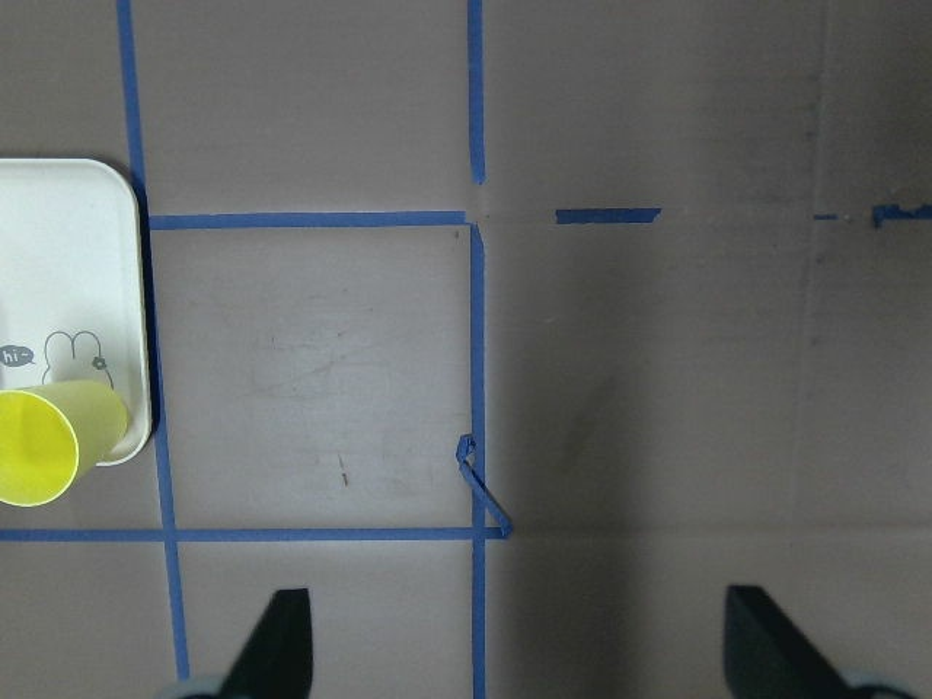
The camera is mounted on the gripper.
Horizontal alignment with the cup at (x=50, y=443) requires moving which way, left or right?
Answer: left
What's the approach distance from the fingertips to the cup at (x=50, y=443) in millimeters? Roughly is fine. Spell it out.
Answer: three hundred sixteen millimetres
